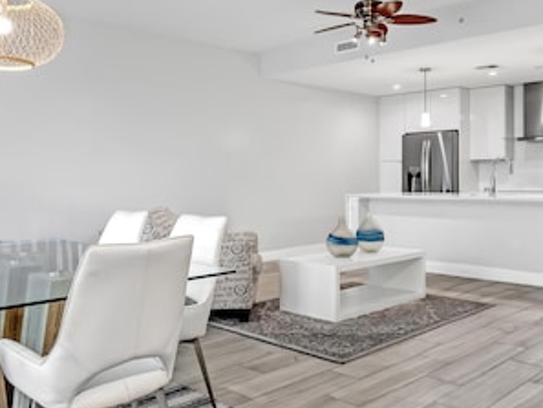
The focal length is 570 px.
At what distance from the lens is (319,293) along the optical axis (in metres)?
4.61

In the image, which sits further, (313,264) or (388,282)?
(388,282)

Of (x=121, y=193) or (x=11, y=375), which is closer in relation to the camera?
(x=11, y=375)

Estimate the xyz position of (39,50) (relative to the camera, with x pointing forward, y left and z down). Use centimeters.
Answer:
(305, 127, -84)

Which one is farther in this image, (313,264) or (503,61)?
(503,61)

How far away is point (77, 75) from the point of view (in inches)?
222

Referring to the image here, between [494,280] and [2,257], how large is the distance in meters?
4.93

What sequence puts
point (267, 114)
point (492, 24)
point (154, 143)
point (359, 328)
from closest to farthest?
point (359, 328)
point (492, 24)
point (154, 143)
point (267, 114)

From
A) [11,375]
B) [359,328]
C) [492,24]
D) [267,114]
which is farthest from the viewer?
[267,114]

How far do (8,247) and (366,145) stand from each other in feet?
21.5

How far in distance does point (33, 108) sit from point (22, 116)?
5.0 inches

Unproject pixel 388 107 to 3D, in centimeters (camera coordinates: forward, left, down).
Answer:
(915, -189, -158)

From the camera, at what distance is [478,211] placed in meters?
6.25

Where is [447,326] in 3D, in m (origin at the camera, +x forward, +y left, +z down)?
(4.41, -1.34, 0.93)

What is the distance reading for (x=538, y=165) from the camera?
8.26 m

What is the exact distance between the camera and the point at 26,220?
5.32 m

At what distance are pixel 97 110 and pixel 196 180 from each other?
1.46 meters

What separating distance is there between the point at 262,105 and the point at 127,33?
210 cm

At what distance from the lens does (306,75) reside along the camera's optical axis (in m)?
7.24

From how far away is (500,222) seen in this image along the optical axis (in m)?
6.10

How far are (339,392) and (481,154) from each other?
6125mm

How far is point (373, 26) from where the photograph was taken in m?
4.44

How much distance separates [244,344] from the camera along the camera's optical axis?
4.02 m
